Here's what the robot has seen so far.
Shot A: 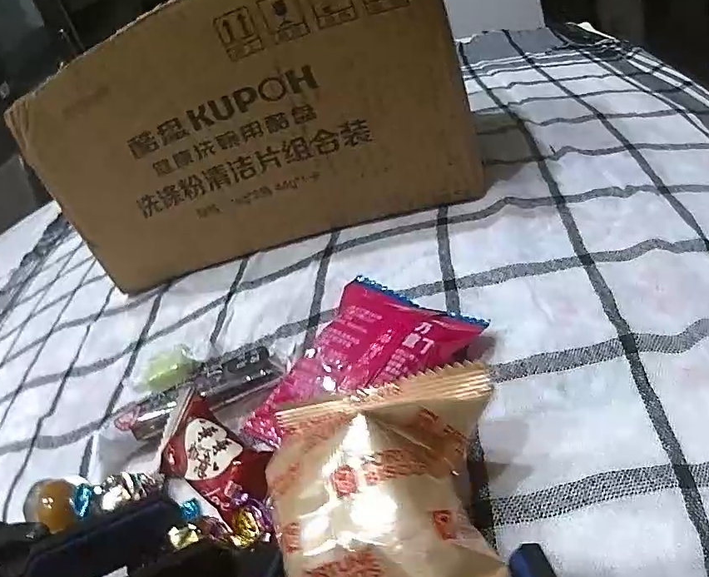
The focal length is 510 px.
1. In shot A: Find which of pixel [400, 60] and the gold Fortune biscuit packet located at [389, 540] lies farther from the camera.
Pixel [400, 60]
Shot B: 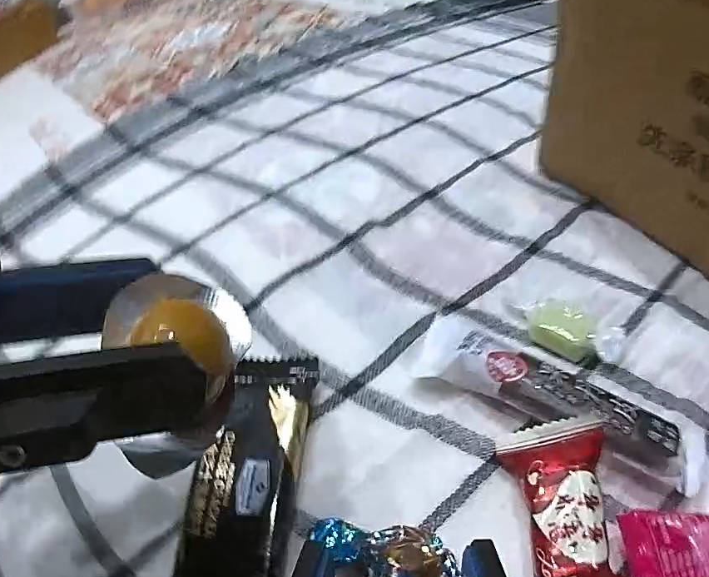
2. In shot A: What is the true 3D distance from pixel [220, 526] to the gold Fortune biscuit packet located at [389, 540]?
7.4 cm
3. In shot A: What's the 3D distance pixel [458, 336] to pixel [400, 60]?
12.9 cm
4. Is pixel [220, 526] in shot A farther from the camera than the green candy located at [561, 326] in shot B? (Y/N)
N
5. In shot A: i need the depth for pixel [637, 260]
19.0 cm
